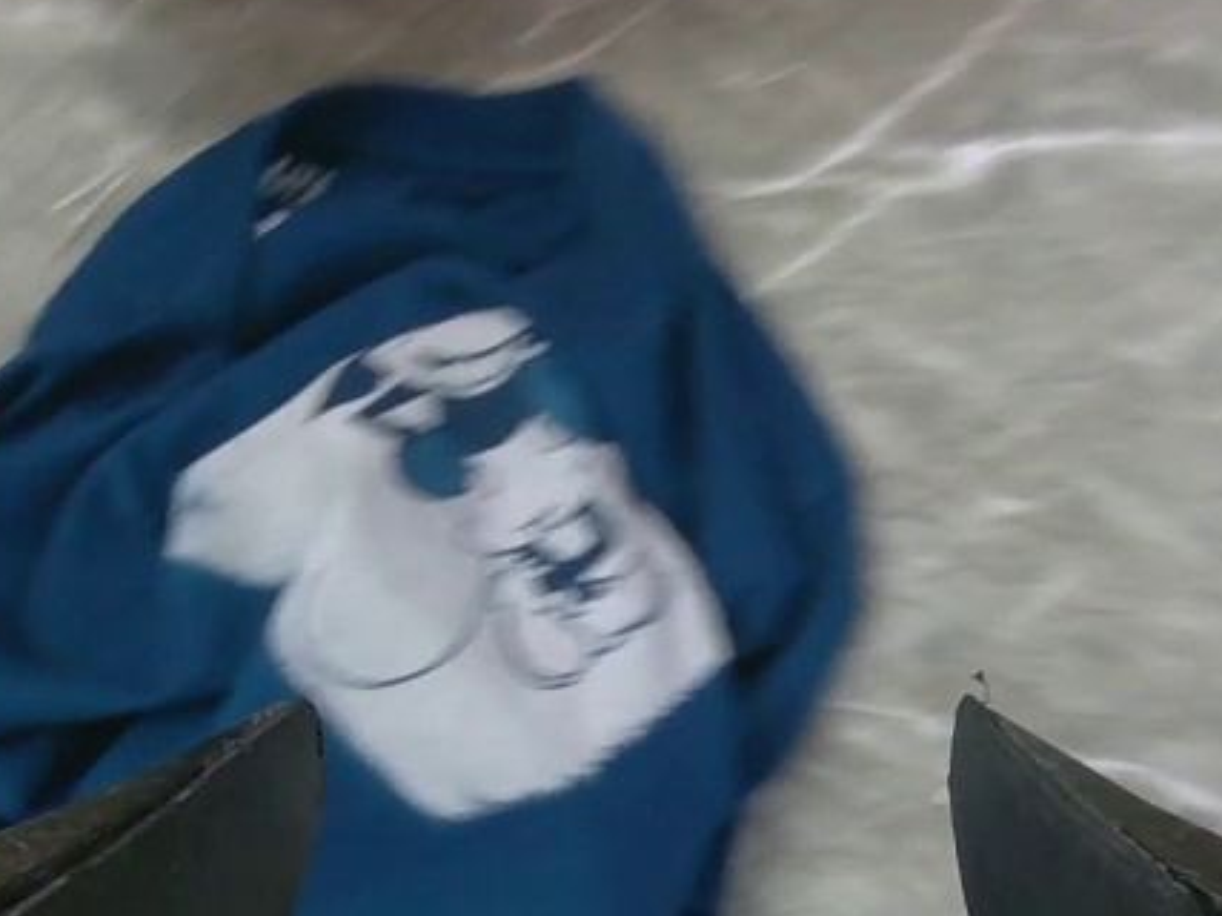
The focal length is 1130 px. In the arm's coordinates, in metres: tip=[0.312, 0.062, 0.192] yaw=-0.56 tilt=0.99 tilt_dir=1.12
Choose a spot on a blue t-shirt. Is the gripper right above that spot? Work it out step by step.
Blue t-shirt: pixel (402, 425)
Spot straight below the gripper: (745, 724)
Gap right in the picture ≈ -0.081 m
Gap up in the picture ≈ 0.072 m
Picture right, in the arm's axes = (cos(yaw), sin(yaw)) = (cos(-0.56), sin(-0.56)) = (0.847, -0.531)
Picture up, in the arm's axes = (-sin(yaw), cos(yaw)) = (0.531, 0.847)
Move = gap right * picture right + gap up * picture up = -0.081 * (0.847, -0.531) + 0.072 * (0.531, 0.847) = (-0.030, 0.104) m
Target = tip + move = (0.312, 0.062) + (-0.030, 0.104) = (0.282, 0.166) m
Length of the move = sqrt((-0.030)^2 + 0.104^2) = 0.108 m
Lined up (within 0.02 m)? 0.108 >= 0.02, so no
